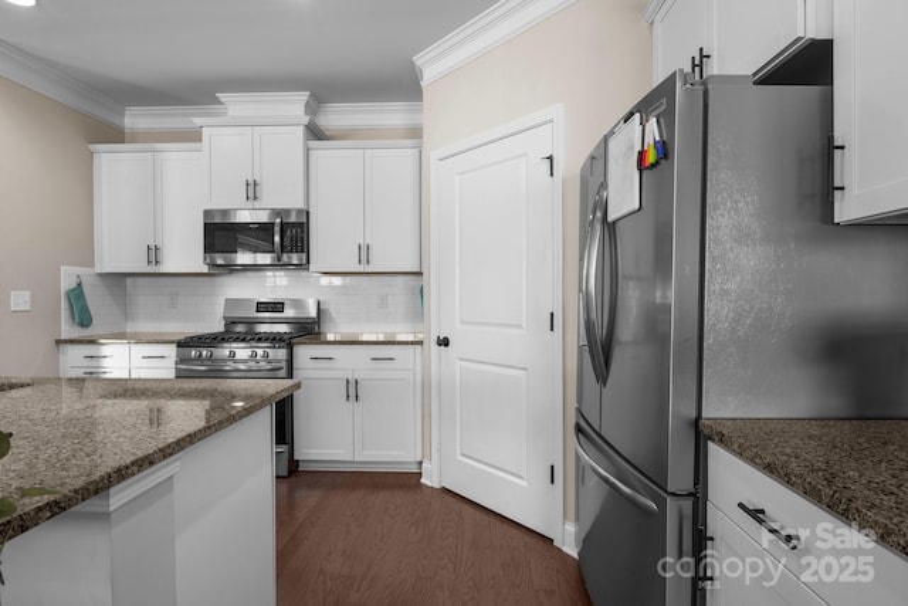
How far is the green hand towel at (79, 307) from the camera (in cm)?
375.0
